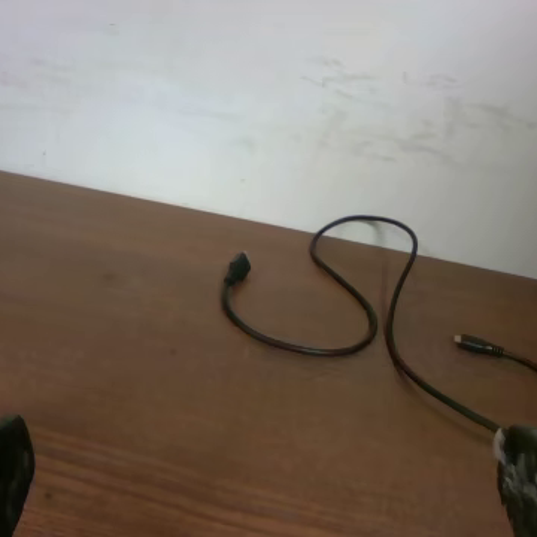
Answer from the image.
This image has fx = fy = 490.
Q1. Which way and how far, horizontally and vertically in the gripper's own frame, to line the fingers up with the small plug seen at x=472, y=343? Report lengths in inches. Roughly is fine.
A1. right: 7 inches and down: 7 inches

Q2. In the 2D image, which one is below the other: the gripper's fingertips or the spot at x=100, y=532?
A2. the spot at x=100, y=532

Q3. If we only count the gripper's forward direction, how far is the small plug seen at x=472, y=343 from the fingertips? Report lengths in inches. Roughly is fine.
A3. 12 inches

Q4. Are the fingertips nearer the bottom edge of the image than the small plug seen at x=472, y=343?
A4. yes

